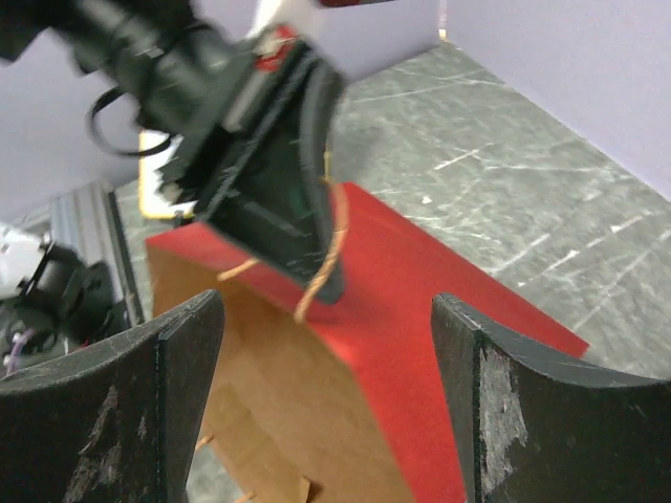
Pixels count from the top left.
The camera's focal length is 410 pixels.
* **closer one (the spot at pixel (120, 227), the spot at pixel (167, 356)):** The spot at pixel (167, 356)
* **the spot at pixel (349, 51) vs the spot at pixel (643, 169) farther:** The spot at pixel (349, 51)
* **the spot at pixel (358, 31) vs the spot at pixel (72, 128) depth delta:** 0.108 m
* **lens-to-spot at pixel (128, 288) distance:** 0.589 m
